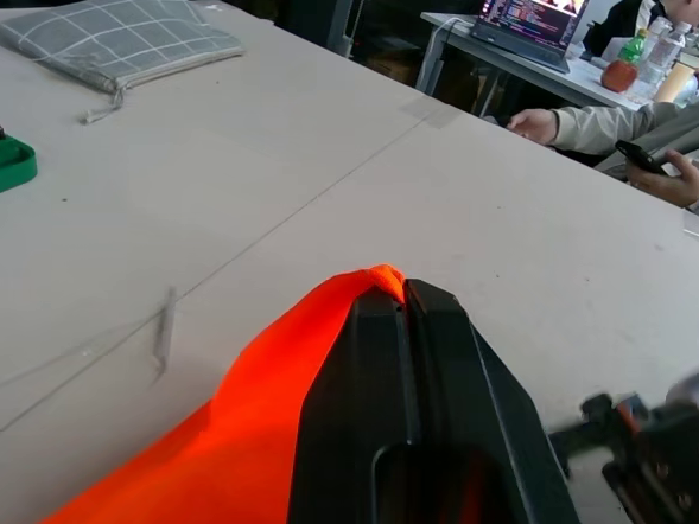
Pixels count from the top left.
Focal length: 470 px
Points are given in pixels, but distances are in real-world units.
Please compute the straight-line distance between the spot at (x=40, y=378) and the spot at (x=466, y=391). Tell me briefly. 197 millimetres
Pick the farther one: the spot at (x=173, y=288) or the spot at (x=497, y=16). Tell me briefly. The spot at (x=497, y=16) is the farther one.
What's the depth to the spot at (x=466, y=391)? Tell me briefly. Close to 64 millimetres.
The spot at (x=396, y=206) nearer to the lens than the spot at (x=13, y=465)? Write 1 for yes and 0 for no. 0
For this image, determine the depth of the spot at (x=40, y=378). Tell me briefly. That's 194 millimetres.
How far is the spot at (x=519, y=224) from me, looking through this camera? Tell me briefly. 415 millimetres.
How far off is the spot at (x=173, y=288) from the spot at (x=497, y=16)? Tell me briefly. Roughly 1392 millimetres in a straight line.
